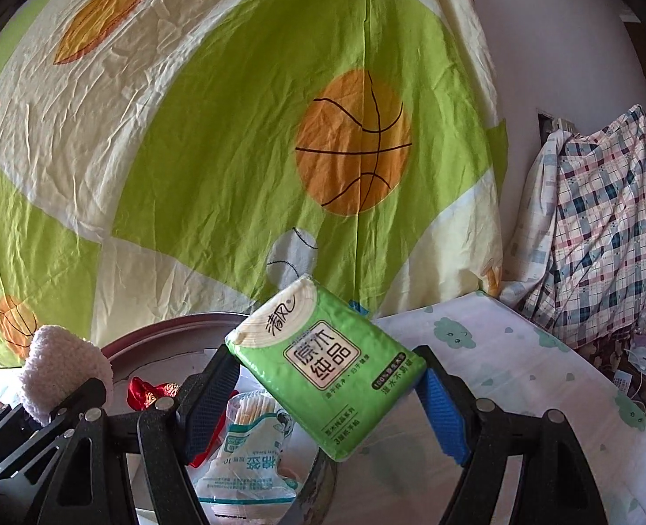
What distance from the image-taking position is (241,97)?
23.4 cm

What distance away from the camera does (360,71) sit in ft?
0.786

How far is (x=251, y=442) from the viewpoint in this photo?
0.130m

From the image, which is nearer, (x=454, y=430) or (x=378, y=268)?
(x=454, y=430)

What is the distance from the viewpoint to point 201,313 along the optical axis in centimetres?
27.6

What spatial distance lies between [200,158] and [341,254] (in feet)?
0.624

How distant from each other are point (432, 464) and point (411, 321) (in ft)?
0.653

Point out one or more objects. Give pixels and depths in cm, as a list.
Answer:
- green tissue pack [329,365]: 9.2 cm
- bed sheet [519,361]: 21.8 cm
- basketball-print sheet [232,149]: 25.3 cm

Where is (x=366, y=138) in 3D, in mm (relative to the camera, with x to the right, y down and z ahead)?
(47, -135, 270)

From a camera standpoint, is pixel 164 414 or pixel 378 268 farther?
pixel 378 268

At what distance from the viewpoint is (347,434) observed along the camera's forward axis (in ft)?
0.249

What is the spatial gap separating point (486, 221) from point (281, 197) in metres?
0.246

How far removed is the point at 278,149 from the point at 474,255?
0.266 meters

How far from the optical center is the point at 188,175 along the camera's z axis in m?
0.248

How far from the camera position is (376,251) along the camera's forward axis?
31.9 cm

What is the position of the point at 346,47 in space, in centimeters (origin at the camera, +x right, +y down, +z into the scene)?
(2.6, -23.9, 23.1)

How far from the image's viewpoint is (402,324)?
0.323 metres

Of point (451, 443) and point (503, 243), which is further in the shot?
point (503, 243)
